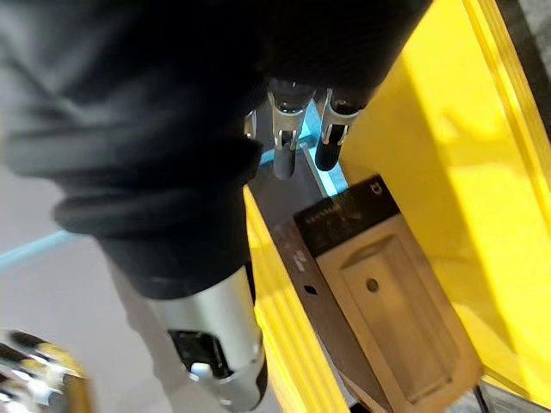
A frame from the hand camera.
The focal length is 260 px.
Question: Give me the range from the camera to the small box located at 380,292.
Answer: 61.2 cm

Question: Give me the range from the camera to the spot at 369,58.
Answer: 6.9 cm

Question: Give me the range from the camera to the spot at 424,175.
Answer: 51.5 cm

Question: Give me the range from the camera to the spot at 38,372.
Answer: 22.7 cm

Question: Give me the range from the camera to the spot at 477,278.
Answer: 51.3 cm

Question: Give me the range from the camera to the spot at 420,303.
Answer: 62.4 cm

